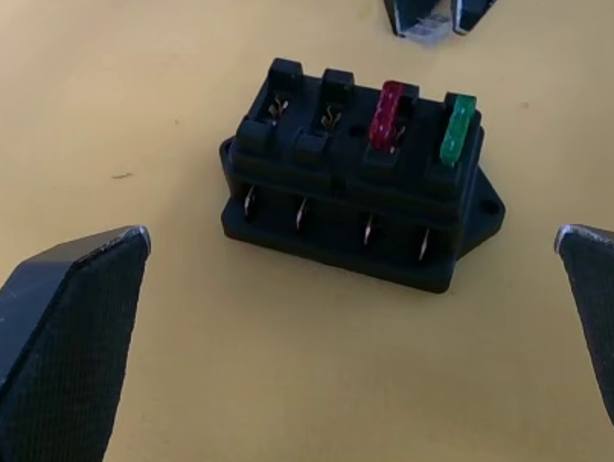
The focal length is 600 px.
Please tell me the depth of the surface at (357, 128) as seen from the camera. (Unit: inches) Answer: About 6.1 in
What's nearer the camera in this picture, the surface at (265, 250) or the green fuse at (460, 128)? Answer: The green fuse at (460, 128)
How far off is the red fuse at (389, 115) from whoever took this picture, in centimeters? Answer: About 14.3 cm
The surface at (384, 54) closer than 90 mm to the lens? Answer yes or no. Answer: No
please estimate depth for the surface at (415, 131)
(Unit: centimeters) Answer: About 15.0 cm
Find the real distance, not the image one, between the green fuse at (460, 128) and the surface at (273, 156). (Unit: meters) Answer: About 0.046 m
